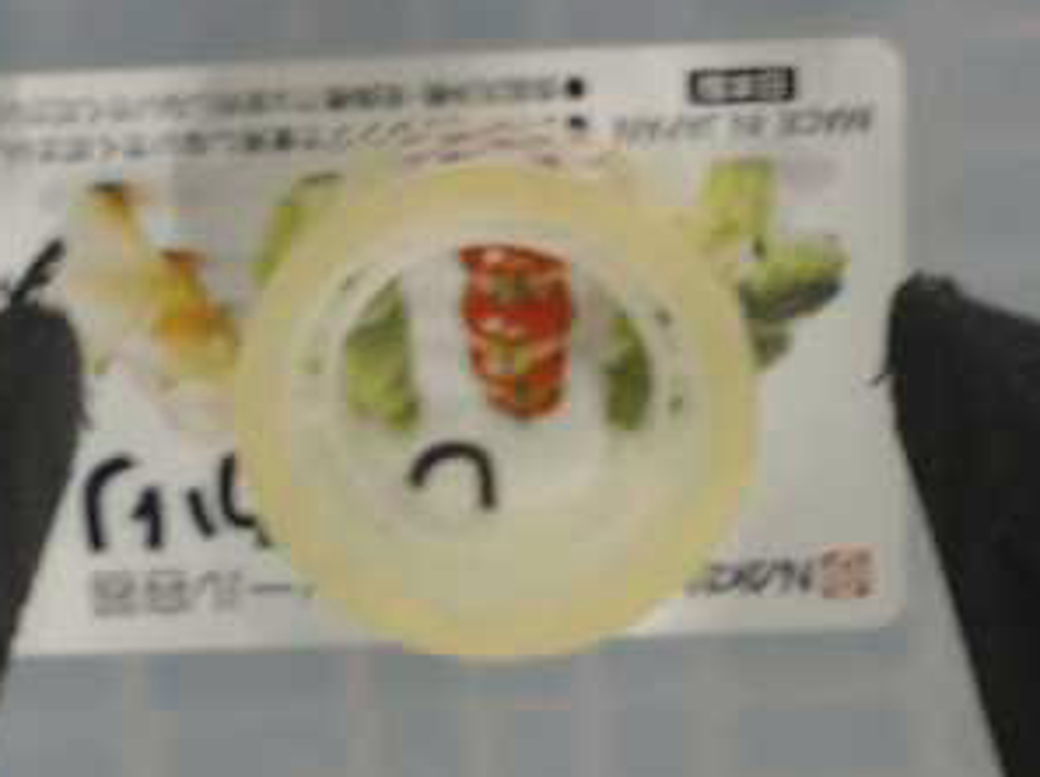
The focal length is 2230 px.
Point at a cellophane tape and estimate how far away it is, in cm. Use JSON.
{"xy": [495, 400], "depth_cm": 19.0}
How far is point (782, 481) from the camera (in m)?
0.193
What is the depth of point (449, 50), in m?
0.184
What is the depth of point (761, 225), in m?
0.187
